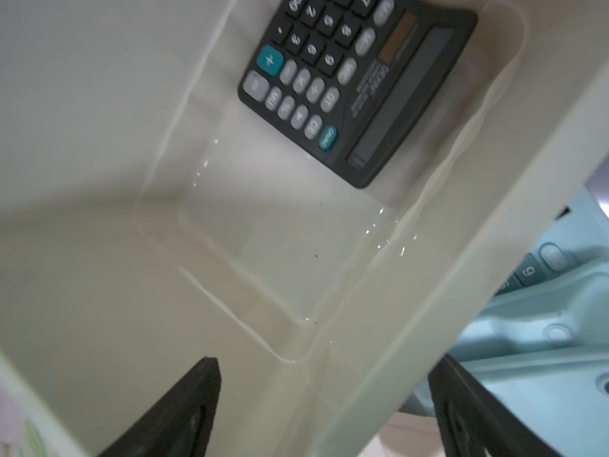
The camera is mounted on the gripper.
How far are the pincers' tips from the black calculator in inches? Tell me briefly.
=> Distance from the claw tips to the black calculator is estimated at 7.0 inches.
